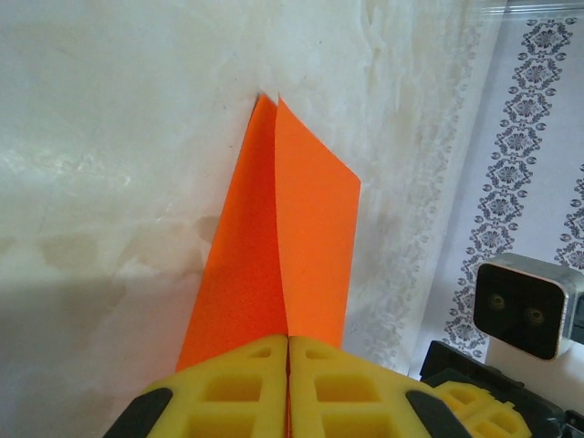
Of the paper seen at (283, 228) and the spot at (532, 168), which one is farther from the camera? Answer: spot at (532, 168)
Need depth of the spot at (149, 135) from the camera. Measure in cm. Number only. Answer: 7.2
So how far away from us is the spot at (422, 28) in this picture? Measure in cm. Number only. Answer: 21.7
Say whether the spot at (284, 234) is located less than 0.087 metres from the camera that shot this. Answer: No.
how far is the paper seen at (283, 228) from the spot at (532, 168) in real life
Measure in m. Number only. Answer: 0.666
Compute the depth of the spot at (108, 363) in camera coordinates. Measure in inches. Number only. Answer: 3.0
